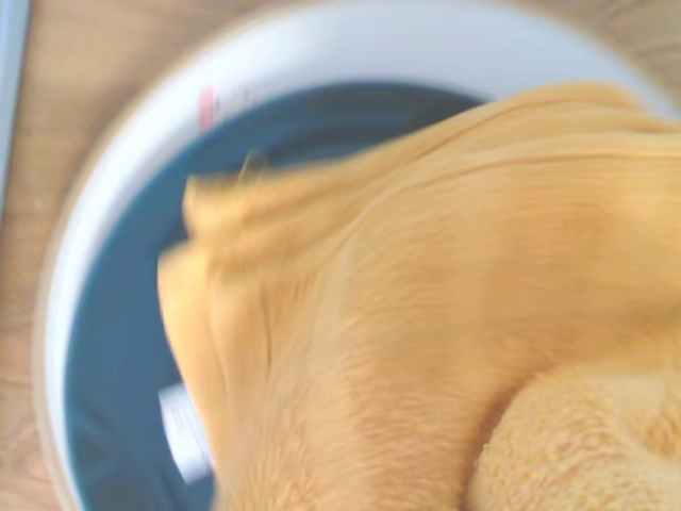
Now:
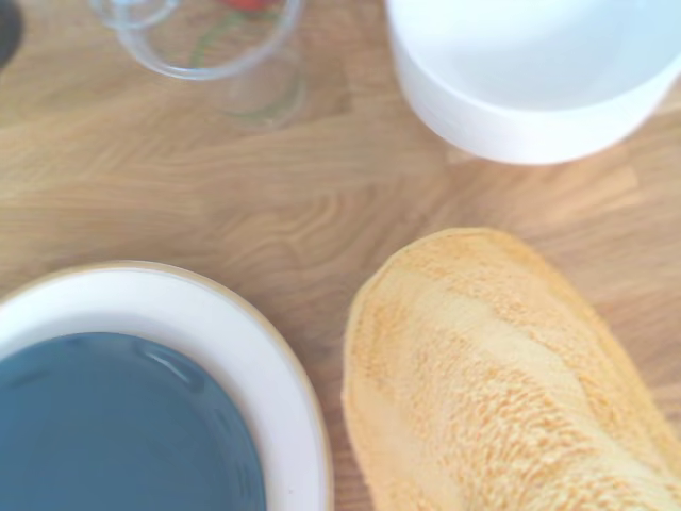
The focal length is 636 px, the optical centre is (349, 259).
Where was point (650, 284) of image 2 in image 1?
out of view
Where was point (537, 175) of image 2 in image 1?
out of view
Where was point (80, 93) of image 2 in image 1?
out of view
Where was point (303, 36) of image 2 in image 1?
out of view
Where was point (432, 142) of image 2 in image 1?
out of view
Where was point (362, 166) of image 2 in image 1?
out of view
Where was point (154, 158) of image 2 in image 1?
out of view
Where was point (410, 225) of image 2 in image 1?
out of view
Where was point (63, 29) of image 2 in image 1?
out of view
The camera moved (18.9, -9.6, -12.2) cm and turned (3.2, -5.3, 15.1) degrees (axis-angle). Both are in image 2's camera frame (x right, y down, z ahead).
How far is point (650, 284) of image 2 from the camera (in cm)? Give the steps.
Match in image 1: out of view, so can't triangulate
Estimated depth ≈ 35.2 cm
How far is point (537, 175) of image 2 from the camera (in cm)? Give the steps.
Match in image 1: out of view, so can't triangulate
Estimated depth ≈ 37.5 cm
